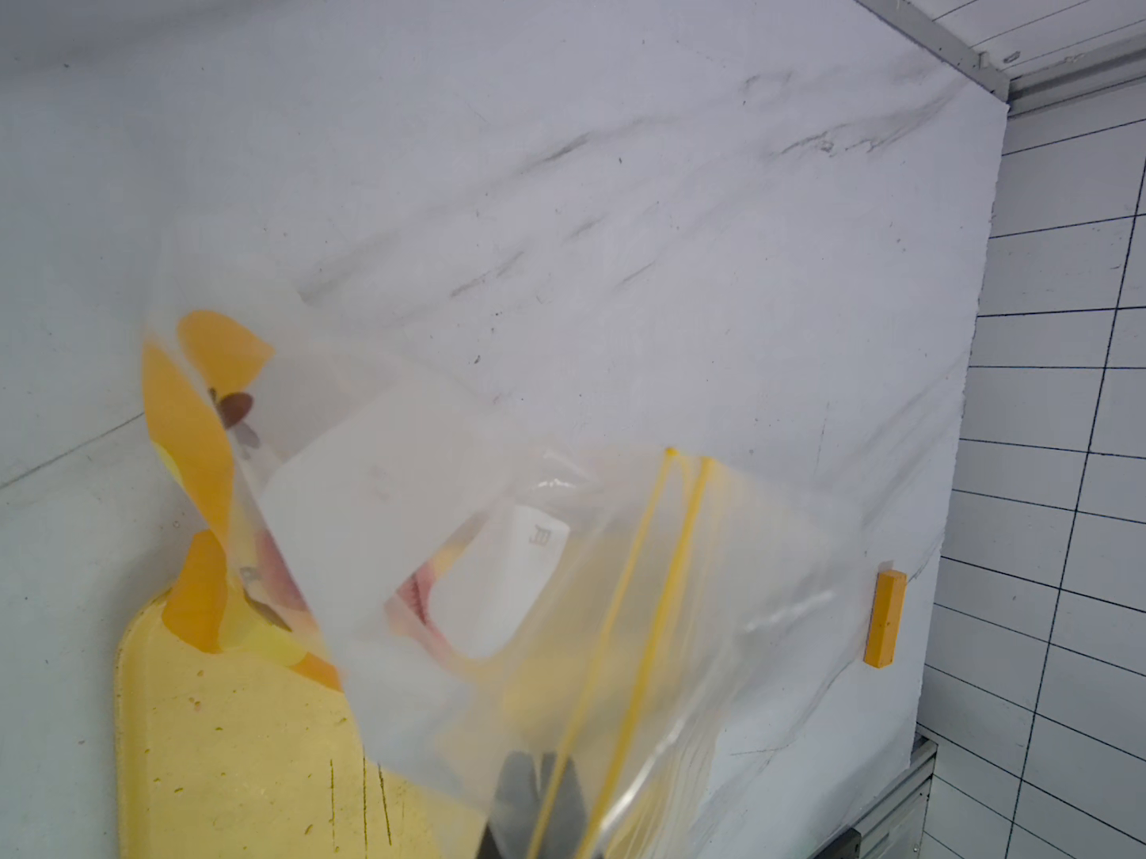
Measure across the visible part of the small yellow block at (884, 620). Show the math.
True size ≈ 9.5 cm
Edge pixels: (877, 666), (894, 570)
Size in the image = sqrt((894 - 877)^2 + (666 - 570)^2) = 97 px
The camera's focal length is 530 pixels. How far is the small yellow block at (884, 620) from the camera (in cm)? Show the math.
Depth = focal length * true size / size in the image = 530 * 9.5 / 97 = 51.9 cm
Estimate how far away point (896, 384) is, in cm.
49.6
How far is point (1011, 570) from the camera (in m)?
0.61
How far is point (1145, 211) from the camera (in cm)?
50.1
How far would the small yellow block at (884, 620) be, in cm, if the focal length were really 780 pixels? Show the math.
Depth = focal length * true size / size in the image = 780 * 9.5 / 97 = 76.4 cm
